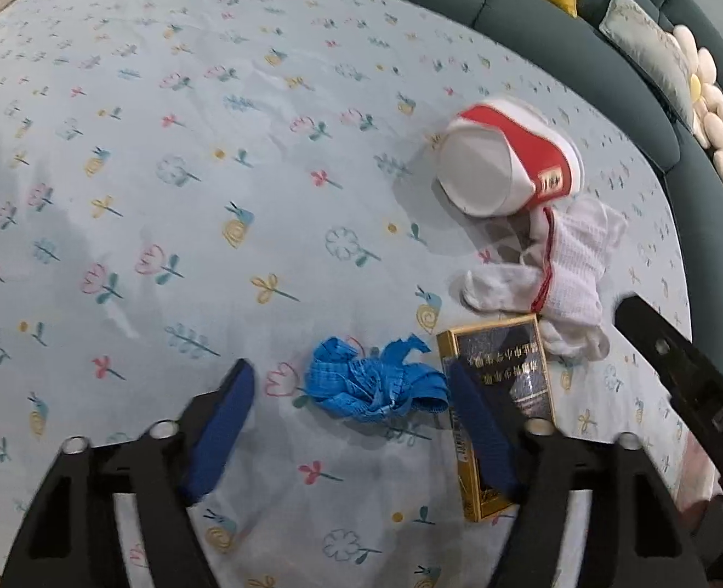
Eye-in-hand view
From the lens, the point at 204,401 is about 8.3 centimetres away.
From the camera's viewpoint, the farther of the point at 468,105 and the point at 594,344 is the point at 468,105.
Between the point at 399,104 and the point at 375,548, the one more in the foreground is the point at 375,548.
